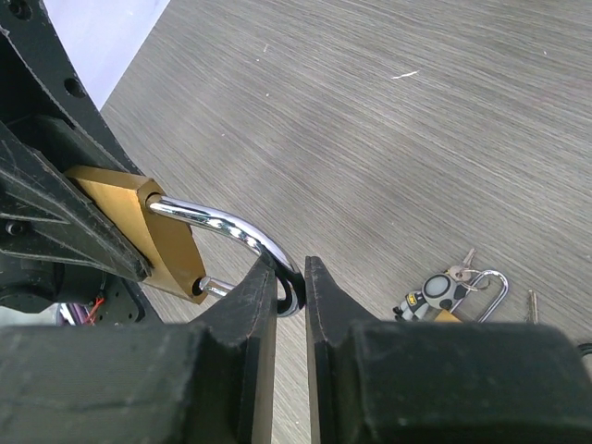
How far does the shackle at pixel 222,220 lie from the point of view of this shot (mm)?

118 mm from the camera.

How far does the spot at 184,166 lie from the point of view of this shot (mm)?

465 mm from the camera.

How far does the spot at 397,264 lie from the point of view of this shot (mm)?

311 mm from the camera.

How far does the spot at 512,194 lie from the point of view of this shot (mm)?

281 mm from the camera.

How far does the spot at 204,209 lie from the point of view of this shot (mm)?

128 mm from the camera.

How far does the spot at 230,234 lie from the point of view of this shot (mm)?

118 mm from the camera.

